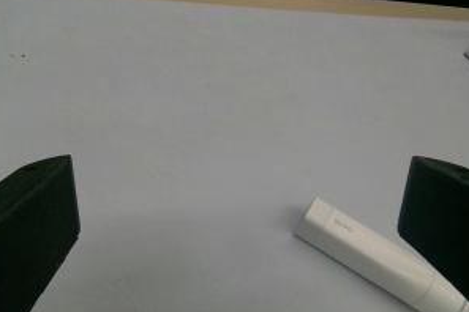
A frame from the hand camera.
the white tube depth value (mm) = 182
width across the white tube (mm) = 25
